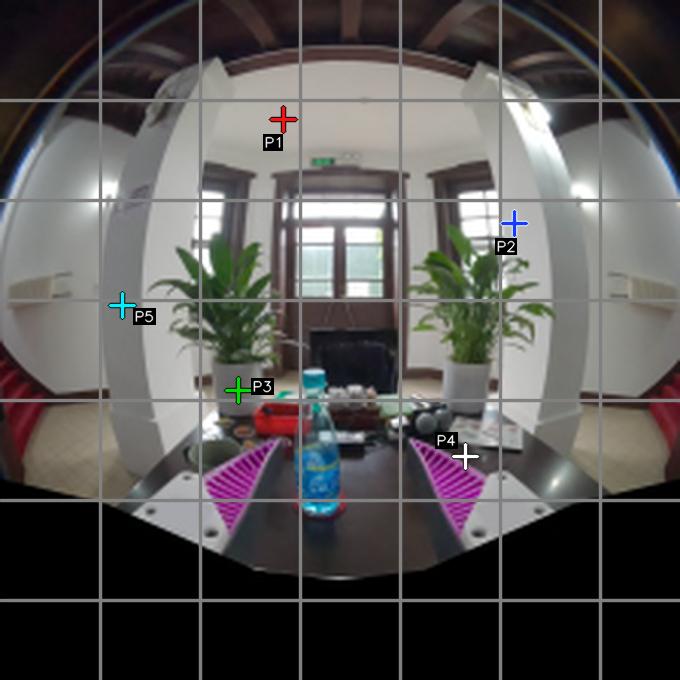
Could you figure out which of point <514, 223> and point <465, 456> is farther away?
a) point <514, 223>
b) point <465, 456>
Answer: a
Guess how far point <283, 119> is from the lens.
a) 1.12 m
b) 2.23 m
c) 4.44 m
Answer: b
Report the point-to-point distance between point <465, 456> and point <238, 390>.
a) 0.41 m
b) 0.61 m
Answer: b
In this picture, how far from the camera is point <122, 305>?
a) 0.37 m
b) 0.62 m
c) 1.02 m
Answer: c
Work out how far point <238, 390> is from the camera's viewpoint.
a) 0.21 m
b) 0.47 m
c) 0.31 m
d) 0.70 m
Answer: d
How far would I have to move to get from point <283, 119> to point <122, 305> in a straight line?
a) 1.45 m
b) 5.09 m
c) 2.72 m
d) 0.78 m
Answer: c
